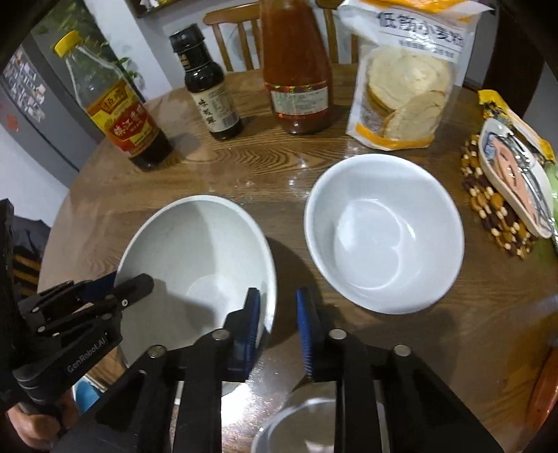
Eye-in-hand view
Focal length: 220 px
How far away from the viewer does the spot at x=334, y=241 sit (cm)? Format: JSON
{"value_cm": 16.7}
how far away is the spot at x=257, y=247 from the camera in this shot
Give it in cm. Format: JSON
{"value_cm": 12.0}
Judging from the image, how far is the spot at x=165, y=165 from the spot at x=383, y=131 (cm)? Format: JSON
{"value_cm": 27.1}
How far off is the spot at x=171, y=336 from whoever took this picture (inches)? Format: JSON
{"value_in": 5.7}
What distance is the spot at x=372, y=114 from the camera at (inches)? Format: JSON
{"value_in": 6.6}
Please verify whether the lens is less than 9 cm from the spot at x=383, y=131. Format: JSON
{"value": false}
